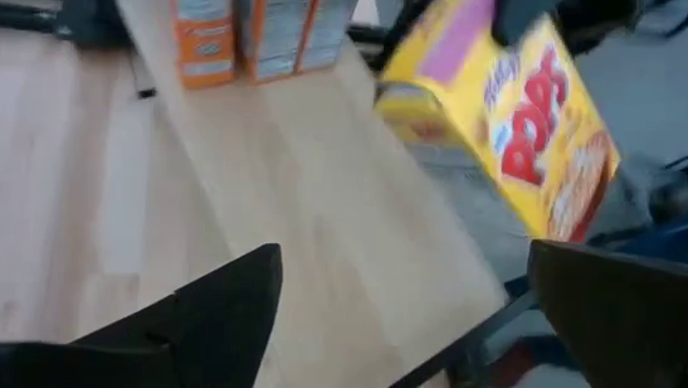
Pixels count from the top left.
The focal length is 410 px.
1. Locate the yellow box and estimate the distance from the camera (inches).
502,100, 7 inches
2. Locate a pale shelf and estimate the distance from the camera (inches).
315,212, 14 inches
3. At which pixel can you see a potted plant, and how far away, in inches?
I don't see any potted plant in this image.
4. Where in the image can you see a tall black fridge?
There isn't a tall black fridge in this view.
